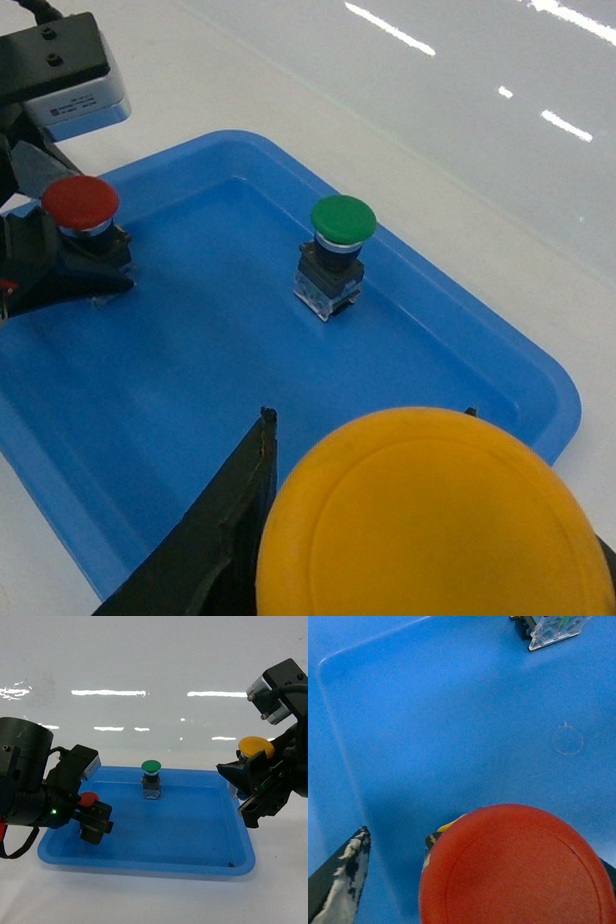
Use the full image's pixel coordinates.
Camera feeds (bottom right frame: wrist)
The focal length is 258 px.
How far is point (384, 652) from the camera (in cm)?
15.7
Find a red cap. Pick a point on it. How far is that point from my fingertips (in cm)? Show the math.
Where the fingertips would meet: at (455, 832), depth ≈ 10.0 cm
Red cap: at (516, 866), depth ≈ 5.4 cm
Ahead = object depth - fingertip depth = 5.4 - 10.0 = -4.6 cm
Right of the fingertips ≈ 0.9 cm
Down from the fingertips ≈ -0.3 cm
Distance = √(ahead² + right² + down²) = √((-4.6)² + 0.9² + (-0.3)²) = 4.7 cm
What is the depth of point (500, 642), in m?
0.153
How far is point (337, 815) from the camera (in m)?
0.114
